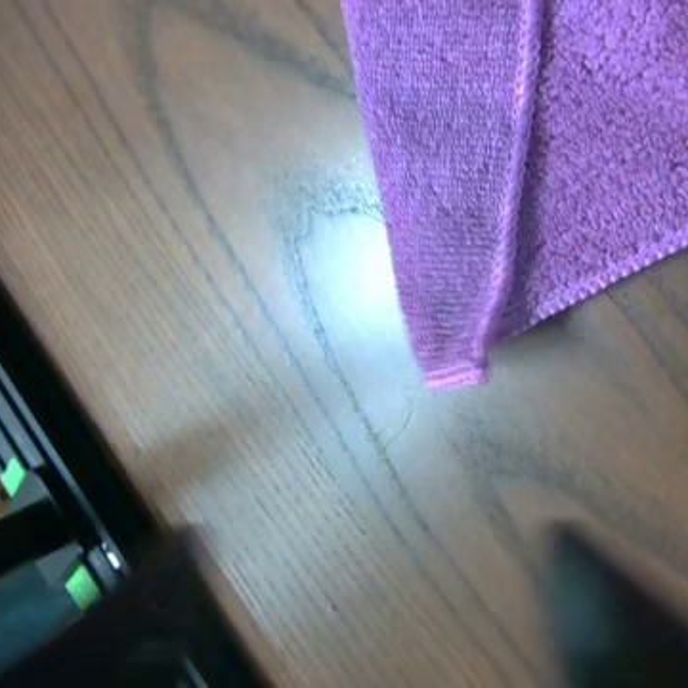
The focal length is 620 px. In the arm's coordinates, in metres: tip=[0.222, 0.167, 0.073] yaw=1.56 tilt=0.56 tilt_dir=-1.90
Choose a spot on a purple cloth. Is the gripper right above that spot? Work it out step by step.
Purple cloth: pixel (593, 130)
Spot straight below the gripper: (532, 399)
Offset right in the picture ≈ 0.010 m
Offset up in the picture ≈ 0.068 m
Picture right, in the arm's axes = (cos(yaw), sin(yaw)) = (cos(1.56), sin(1.56)) = (0.011, 1.000)
Picture up, in the arm's axes = (-sin(yaw), cos(yaw)) = (-1.000, 0.011)
Move = offset right * picture right + offset up * picture up = 0.010 * (0.011, 1.000) + 0.068 * (-1.000, 0.011) = (-0.068, 0.011) m
Goal = tip + move = (0.222, 0.167) + (-0.068, 0.011) = (0.154, 0.178) m
Distance to move = sqrt((-0.068)^2 + 0.011^2) = 0.069 m
Lined up (within 0.02 m)? 0.069 >= 0.02, so no
